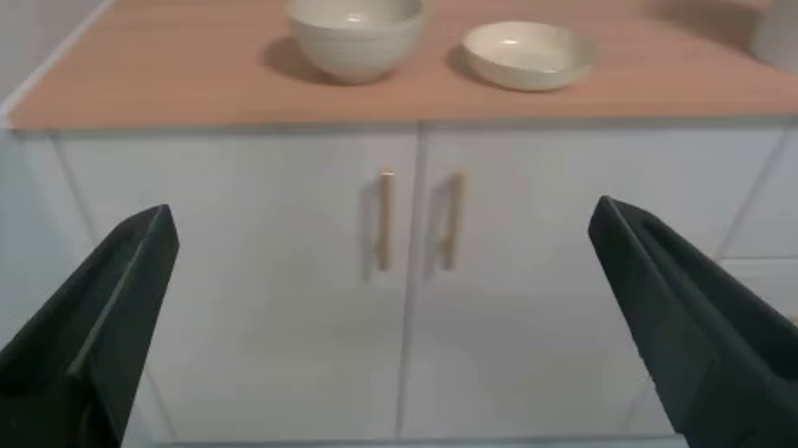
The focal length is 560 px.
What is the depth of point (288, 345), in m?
0.808
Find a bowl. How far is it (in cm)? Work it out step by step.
Position in the image: (359, 32)
Edges: (291, 33), (419, 33)
Size in pixels = 419 - 291 = 128 px
Actual size ≈ 12.4 cm
Distance from the camera = focal length * actual size / size in pixels = 560 * 12.4 / 128 = 54.2 cm
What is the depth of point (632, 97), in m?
0.548
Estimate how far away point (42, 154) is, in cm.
57.2
